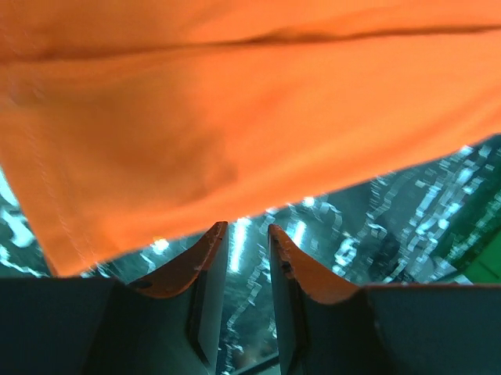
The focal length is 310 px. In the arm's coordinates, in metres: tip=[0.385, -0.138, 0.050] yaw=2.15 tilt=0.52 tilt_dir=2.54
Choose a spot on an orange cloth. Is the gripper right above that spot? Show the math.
Orange cloth: pixel (159, 119)
Where the gripper would land: (223, 194)
Offset right in the picture ≈ -0.027 m
Offset up in the picture ≈ 0.051 m
Picture right, in the arm's axes = (cos(yaw), sin(yaw)) = (cos(2.15), sin(2.15)) = (-0.547, 0.837)
Picture up, in the arm's axes = (-sin(yaw), cos(yaw)) = (-0.837, -0.547)
Move = offset right × picture right + offset up × picture up = -0.027 × (-0.547, 0.837) + 0.051 × (-0.837, -0.547) = (-0.028, -0.050) m
Target = tip + move = (0.385, -0.138) + (-0.028, -0.050) = (0.357, -0.188) m
Length of the move = √((-0.028)² + (-0.050)²) = 0.057 m
Lined up (within 0.02 m)? 0.057 ≥ 0.02, so no
